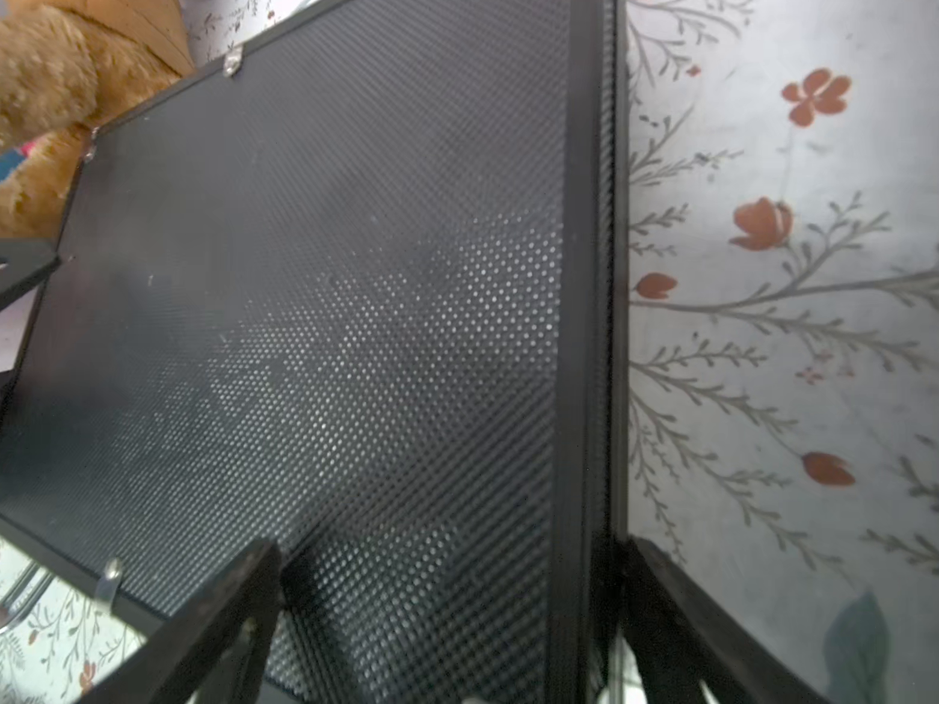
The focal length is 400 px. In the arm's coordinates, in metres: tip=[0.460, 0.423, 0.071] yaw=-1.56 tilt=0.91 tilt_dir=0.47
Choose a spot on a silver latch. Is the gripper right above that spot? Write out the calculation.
Silver latch: pixel (233, 61)
Where the gripper would land: (453, 566)
Error right in the picture ≈ -0.098 m
Error up in the picture ≈ 0.183 m
Picture right, in the arm's axes = (cos(yaw), sin(yaw)) = (cos(-1.56), sin(-1.56)) = (0.011, -1.000)
Picture up, in the arm's axes = (-sin(yaw), cos(yaw)) = (1.000, 0.011)
Move = error right · picture right + error up · picture up = -0.098 · (0.011, -1.000) + 0.183 · (1.000, 0.011) = (0.182, 0.100) m
New position = tip + move = (0.460, 0.423) + (0.182, 0.100) = (0.642, 0.523) m
Length of the move = √(0.182² + 0.100²) = 0.208 m
Lined up (within 0.02 m)? 0.208 ≥ 0.02, so no
